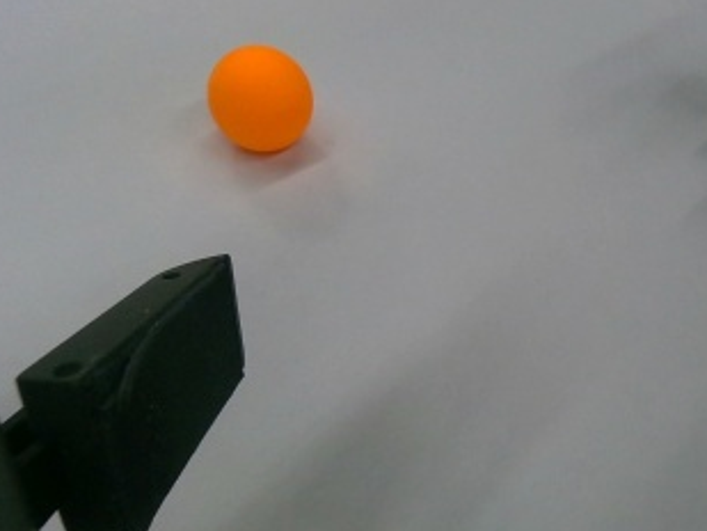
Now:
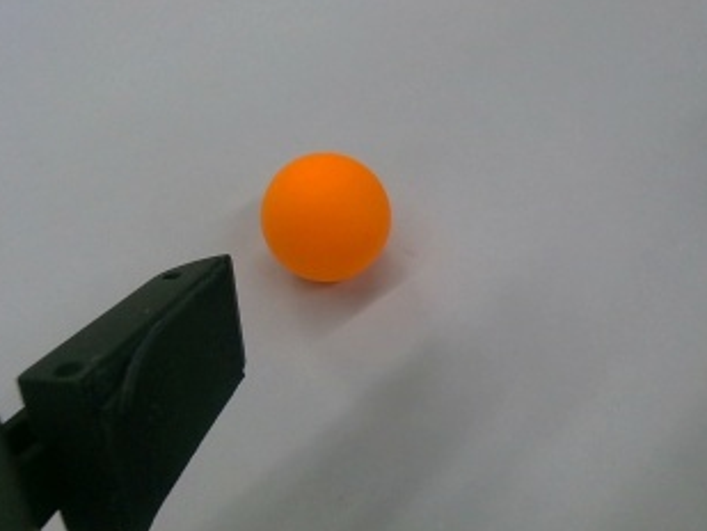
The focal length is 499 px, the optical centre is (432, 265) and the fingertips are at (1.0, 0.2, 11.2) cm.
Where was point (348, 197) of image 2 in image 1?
[278, 82]
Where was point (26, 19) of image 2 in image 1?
out of view
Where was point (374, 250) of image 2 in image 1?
[300, 127]
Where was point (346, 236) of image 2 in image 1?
[276, 108]
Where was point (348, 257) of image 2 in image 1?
[279, 131]
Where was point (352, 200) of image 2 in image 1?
[281, 85]
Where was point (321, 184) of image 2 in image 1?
[257, 68]
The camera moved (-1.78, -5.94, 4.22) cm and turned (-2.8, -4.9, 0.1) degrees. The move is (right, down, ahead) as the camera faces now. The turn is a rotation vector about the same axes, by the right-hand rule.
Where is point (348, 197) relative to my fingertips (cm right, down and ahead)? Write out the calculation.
In image 1: (278, 82)
Lens distortion: small
Corrected for the turn = (278, 82) rotated by (2.8, 4.9, -0.1) degrees = (321, 59)
Shift in y = 59 - 197 = -138 px
Pixels from centre = 59 - 265 = -206 px
Depth = (focal length * move down - pixels from centre * move ahead) / shift = (499 * (-5.94) - (-206) * 4.22) / (-138) = (-2964.06 - (-869.32)) / (-138) = -2094.74 / (-138) = 15.2 cm
Right of the camera = (x - centre x) * depth / focal length = (348 - 432) * 15.2 / 499 = -2.6 cm
Down from the camera = (y - centre y) * depth / focal length = (197 - 265) * 15.2 / 499 = -2.1 cm
From the fingertips = (right, down, depth) - fingertips = (-2.6, -2.1, 15.2) - (1.0, 0.2, 11.2) = (-3.6, -2.3, 4.0) cm
Between the fingers? no
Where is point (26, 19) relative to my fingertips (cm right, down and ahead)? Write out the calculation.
In image 1: out of view, so can't triangulate
Estimated depth ≈ 23.3 cm
Right of the camera ≈ -19.2 cm
Down from the camera ≈ -11.6 cm
From the fingertips = (right, down, depth) - fingertips = (-19.2, -11.6, 23.3) - (1.0, 0.2, 11.2) = (-20.2, -11.8, 12.1) cm
Between the fingers? no
